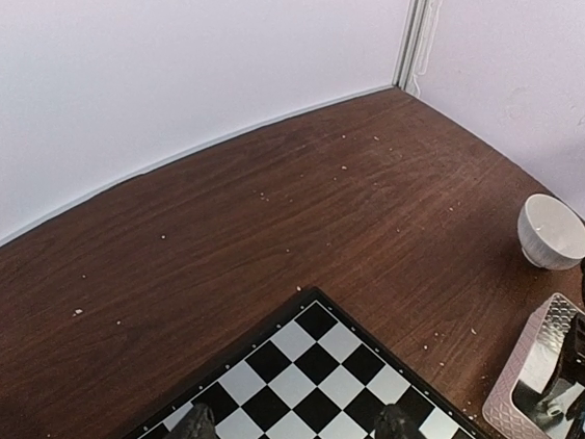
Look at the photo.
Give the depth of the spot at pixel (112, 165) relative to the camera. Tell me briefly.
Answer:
Maybe 47.8 cm.
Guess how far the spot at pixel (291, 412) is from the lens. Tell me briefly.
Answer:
The depth is 26.8 cm.
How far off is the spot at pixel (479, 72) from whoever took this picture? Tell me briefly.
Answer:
Close to 63.5 cm.
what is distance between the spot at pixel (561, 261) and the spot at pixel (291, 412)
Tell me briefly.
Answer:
My estimate is 37.8 cm.
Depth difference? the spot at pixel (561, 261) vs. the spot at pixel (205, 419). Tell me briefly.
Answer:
Just about 27.7 cm.
